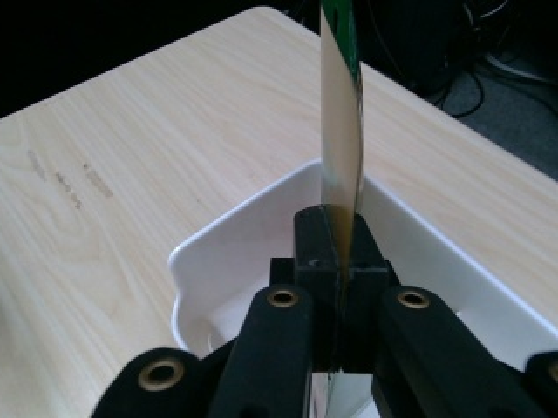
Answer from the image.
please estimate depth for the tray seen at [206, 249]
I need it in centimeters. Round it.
21 cm.
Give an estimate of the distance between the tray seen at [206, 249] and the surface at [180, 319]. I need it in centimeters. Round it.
5 cm.
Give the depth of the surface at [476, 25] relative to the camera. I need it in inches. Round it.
50 in.
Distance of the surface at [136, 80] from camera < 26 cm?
No.
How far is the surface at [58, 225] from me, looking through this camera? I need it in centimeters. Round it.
32 cm.
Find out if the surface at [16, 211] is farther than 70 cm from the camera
No.
